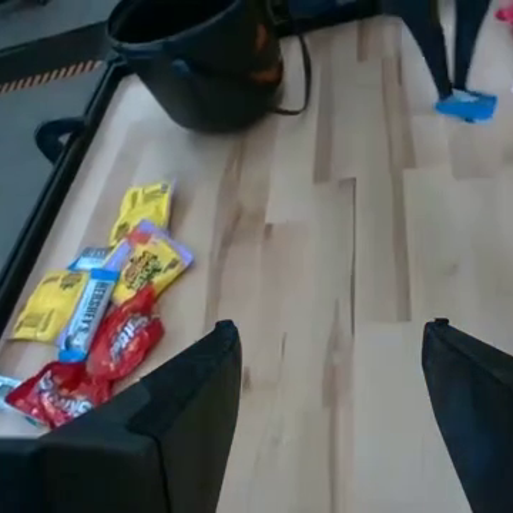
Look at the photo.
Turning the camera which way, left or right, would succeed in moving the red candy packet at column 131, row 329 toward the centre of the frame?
Left.

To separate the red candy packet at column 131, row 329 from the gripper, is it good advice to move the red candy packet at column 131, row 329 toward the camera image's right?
No.

